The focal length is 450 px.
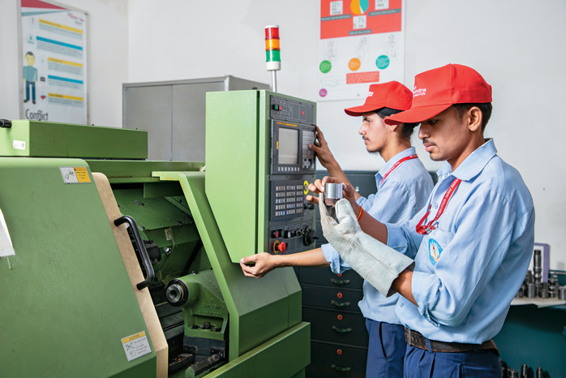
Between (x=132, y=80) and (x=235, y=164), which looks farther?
(x=132, y=80)

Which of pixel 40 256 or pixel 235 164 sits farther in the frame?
pixel 235 164

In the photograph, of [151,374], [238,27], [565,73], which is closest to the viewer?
[151,374]

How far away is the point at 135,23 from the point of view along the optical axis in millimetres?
4085

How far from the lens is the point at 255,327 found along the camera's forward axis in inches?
69.2

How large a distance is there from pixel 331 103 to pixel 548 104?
1455 millimetres

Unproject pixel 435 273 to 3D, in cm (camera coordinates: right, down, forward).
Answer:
(36, 20, 106)

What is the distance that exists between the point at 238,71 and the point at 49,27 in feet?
4.73

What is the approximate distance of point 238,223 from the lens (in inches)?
66.1

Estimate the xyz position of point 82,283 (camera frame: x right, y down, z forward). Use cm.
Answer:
(-52, 25, 118)

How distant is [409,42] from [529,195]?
243cm

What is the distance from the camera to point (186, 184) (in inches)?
67.3

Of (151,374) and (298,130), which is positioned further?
(298,130)

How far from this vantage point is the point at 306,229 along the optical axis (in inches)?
74.3

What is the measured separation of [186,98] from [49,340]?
2294 mm

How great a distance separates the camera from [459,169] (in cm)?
115

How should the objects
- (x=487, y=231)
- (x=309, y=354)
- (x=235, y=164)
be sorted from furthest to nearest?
(x=309, y=354) > (x=235, y=164) > (x=487, y=231)

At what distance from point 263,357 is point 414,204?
84cm

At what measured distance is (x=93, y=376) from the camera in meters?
1.10

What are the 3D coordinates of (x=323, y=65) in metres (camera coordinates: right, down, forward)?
(0.31, -0.95, 3.49)

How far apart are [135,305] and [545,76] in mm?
2859

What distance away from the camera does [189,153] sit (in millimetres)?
3133

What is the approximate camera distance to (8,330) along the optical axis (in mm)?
989
